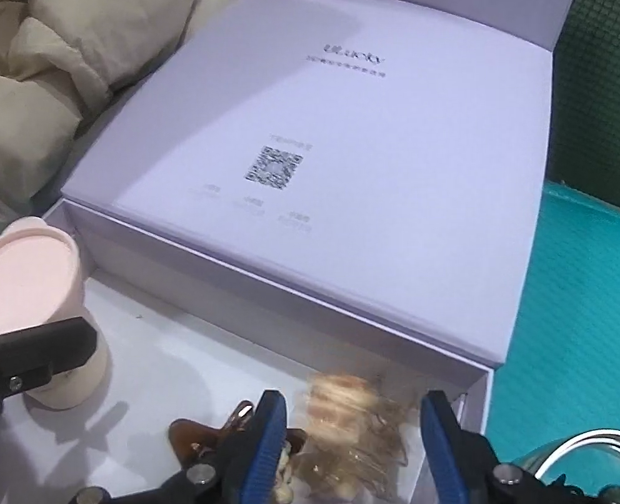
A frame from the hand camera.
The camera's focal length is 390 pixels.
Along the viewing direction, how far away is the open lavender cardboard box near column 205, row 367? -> 6.8 in
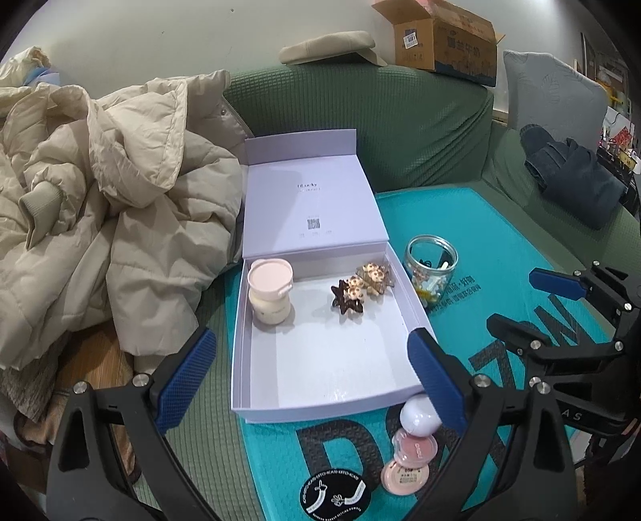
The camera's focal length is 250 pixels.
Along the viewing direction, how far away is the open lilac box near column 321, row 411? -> 8.3 in
